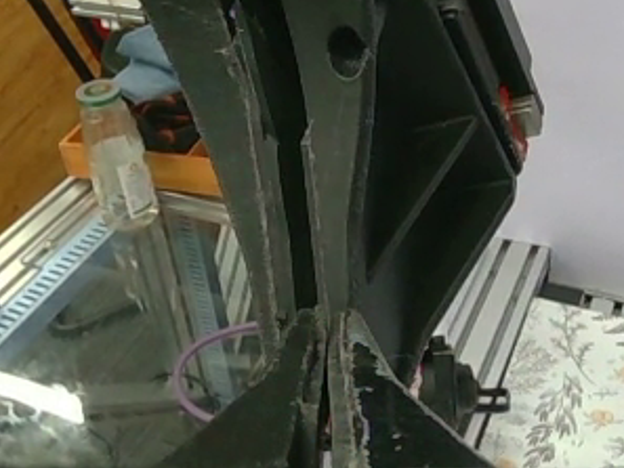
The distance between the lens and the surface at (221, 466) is 7.9 centimeters.
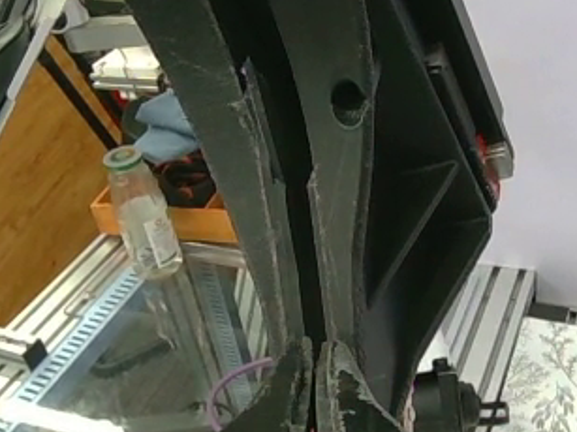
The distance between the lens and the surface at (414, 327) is 18.5 centimeters.
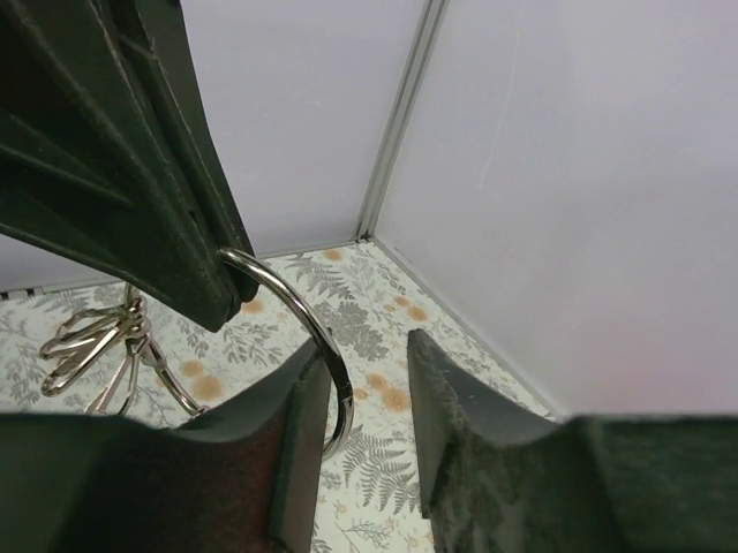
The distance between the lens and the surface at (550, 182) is 70.2 centimeters.
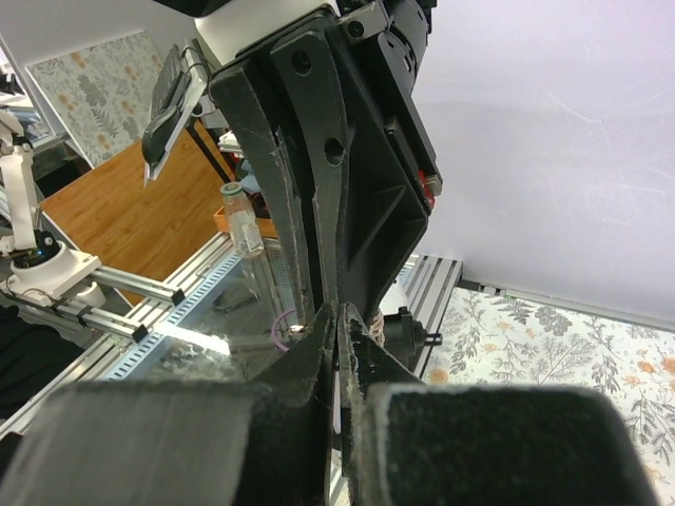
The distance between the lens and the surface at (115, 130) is 210.2 centimeters.
